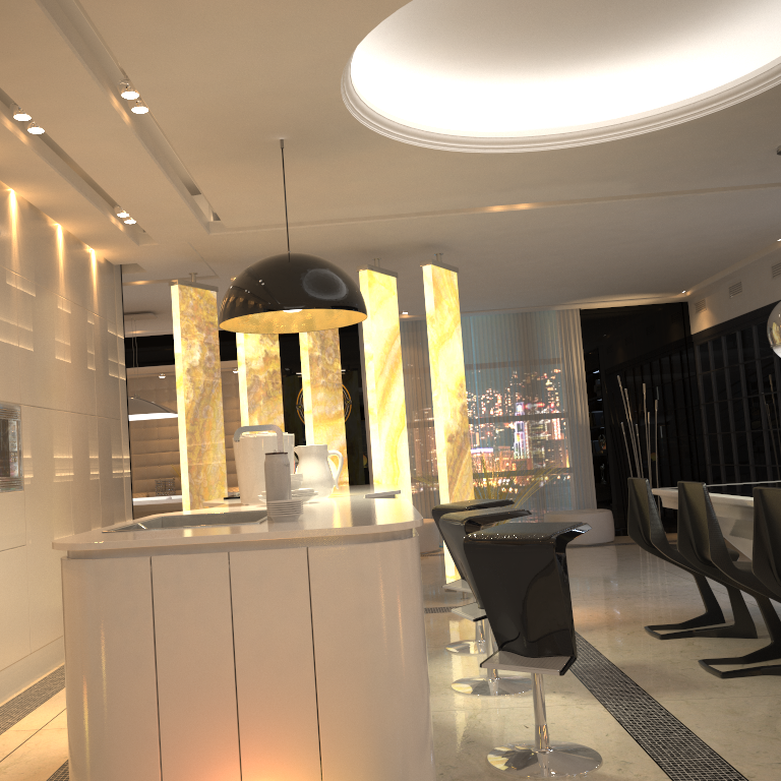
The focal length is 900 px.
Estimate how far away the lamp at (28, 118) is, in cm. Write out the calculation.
Endpoints: (11, 105), (42, 134)
True size ≈ 19.2 cm
Size in pixels = √((42 - 11)² + (134 - 105)²) = 42 px
Distance from the camera = focal length · true size / size in pixels = 900 · 19.2 / 42 = 411.4 cm
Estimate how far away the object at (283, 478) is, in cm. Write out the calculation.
Endpoints: (285, 452), (282, 499)
True size ≈ 15.4 cm
Size in pixels = √((285 - 282)² + (499 - 452)²) = 47 px
Distance from the camera = focal length · true size / size in pixels = 900 · 15.4 / 47 = 294.9 cm
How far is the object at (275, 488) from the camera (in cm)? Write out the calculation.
Endpoints: (269, 452), (272, 517)
True size ≈ 20.2 cm
Size in pixels = √((272 - 269)² + (517 - 452)²) = 65 px
Distance from the camera = focal length · true size / size in pixels = 900 · 20.2 / 65 = 279.7 cm
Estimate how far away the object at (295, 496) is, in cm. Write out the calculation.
Endpoints: (257, 498), (319, 495)
True size ≈ 26.3 cm
Size in pixels = √((319 - 257)² + (498 - 495)²) = 62 px
Distance from the camera = focal length · true size / size in pixels = 900 · 26.3 / 62 = 381.8 cm
